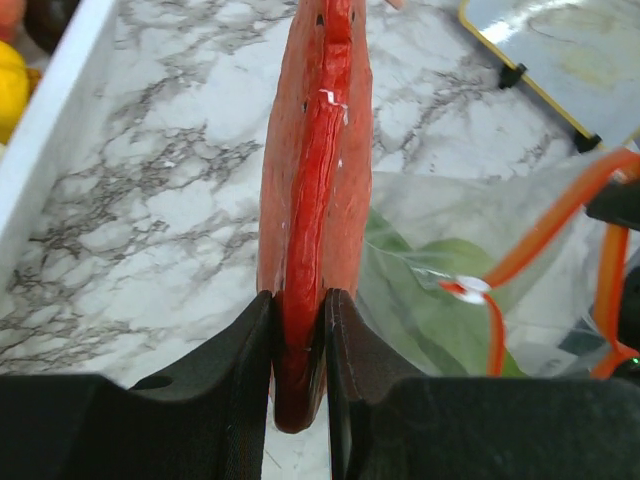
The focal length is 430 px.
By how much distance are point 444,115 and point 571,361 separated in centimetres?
33.8

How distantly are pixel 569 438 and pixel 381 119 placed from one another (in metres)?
0.490

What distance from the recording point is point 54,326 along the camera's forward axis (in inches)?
12.88

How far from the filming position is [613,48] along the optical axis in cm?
54.7

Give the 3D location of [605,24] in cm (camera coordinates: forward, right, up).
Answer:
(53.9, 35.8, 27.0)

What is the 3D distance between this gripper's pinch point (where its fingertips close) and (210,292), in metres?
0.246

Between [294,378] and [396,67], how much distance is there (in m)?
0.477

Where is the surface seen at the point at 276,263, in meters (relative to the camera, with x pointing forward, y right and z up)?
(0.139, -0.014, -0.008)

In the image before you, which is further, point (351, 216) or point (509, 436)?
point (351, 216)

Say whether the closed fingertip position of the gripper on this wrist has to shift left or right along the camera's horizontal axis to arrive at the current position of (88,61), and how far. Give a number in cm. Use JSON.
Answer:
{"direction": "left", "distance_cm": 12.4}

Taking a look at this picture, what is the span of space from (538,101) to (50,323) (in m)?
0.640

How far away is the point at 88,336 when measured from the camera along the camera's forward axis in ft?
1.096

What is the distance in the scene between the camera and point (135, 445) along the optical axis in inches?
1.45

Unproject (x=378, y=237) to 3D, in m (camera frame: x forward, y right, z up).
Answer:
(0.444, 0.060, 0.002)

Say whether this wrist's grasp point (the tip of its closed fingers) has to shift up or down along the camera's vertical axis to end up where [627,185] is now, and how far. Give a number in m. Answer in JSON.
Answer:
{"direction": "up", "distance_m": 0.048}

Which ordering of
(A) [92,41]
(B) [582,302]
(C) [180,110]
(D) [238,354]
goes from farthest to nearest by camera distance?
(B) [582,302] → (C) [180,110] → (A) [92,41] → (D) [238,354]

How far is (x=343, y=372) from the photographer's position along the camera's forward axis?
0.079 m

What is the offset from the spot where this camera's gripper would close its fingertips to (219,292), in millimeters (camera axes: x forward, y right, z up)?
(231, -82, -26)

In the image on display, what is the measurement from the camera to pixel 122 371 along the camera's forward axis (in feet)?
1.107

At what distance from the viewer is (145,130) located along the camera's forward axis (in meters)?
0.389

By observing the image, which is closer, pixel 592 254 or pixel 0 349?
pixel 0 349

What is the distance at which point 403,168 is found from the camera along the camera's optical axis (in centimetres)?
48.9

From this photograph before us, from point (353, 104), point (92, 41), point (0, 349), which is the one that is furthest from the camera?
point (0, 349)

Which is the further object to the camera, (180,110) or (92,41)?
(180,110)

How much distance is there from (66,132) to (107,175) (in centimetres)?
5.0

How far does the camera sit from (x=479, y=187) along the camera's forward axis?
0.527 m

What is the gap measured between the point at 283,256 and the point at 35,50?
0.346m
